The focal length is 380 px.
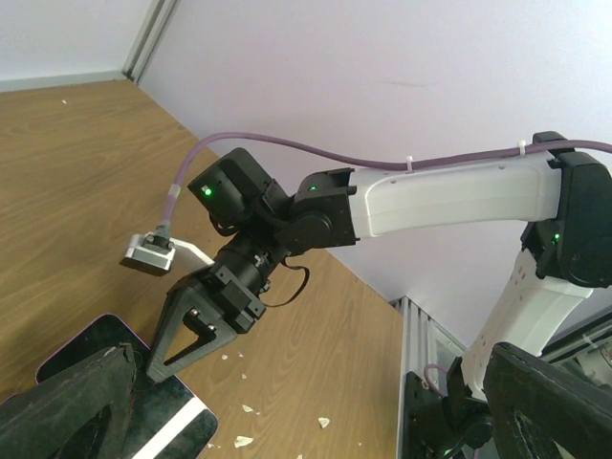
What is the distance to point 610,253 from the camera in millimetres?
314

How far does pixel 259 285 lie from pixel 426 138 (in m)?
0.443

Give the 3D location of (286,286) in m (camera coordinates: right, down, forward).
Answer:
(-0.028, 0.082, 0.587)

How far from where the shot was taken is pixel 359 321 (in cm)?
65.1

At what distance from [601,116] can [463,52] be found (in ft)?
0.778

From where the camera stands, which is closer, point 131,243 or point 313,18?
point 131,243

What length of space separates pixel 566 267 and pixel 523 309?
0.254 feet

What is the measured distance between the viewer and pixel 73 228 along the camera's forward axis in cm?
41.4

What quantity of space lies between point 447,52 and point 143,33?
0.538 meters

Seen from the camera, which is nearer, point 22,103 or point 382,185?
point 382,185

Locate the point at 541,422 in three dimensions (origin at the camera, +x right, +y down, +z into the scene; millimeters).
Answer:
(46, 36, 72)

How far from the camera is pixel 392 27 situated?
0.600 meters

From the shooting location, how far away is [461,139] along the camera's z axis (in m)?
0.647

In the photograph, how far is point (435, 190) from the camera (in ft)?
1.097

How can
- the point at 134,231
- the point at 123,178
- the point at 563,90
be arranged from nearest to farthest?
the point at 134,231 → the point at 123,178 → the point at 563,90

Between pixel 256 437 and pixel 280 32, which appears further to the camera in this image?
pixel 280 32

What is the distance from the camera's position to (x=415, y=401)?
0.587m

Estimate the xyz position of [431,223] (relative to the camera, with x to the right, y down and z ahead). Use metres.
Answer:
(0.119, -0.010, 0.351)

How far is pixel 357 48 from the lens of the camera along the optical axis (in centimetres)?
62.7

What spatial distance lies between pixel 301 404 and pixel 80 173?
1.313 feet

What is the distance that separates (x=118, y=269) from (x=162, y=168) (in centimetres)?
21.6

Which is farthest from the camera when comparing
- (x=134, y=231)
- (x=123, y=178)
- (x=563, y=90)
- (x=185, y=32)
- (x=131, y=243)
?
(x=185, y=32)

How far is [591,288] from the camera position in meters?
0.333
